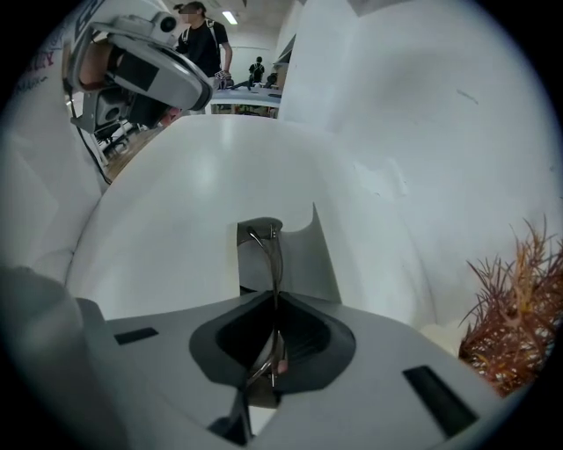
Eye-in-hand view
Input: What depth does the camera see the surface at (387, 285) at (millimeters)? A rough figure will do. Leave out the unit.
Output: 147
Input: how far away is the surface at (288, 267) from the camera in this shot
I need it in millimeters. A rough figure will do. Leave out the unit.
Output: 139
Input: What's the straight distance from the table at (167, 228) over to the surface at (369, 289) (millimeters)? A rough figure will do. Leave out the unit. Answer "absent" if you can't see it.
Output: 263
